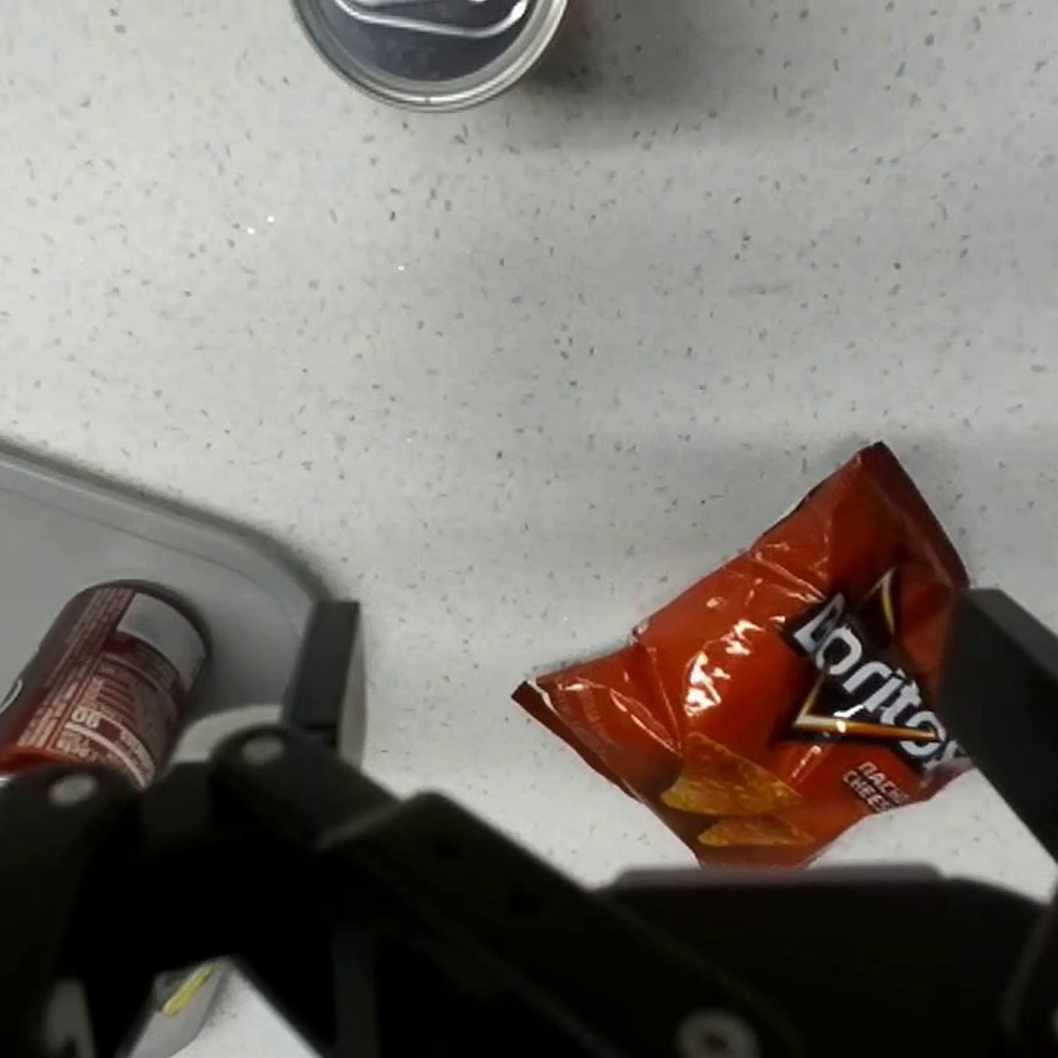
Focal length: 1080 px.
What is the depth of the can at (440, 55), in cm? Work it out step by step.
Actual span ≈ 4.3 cm
Edge pixels: (324, 55), (542, 55)
Span in the image = 542 - 324 = 218 px
Depth = focal length * actual span / span in the image = 1080 * 4.3 / 218 = 21.3 cm
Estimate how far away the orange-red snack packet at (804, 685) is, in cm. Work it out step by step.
Actual span ≈ 13.2 cm
Edge pixels: (639, 800), (965, 575)
Span in the image = sqrt((965 - 639)^2 + (800 - 575)^2) = 396 px
Depth = focal length * actual span / span in the image = 1080 * 13.2 / 396 = 36.0 cm
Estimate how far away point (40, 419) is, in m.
0.36
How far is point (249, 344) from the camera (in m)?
0.34
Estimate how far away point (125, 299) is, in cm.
33.8
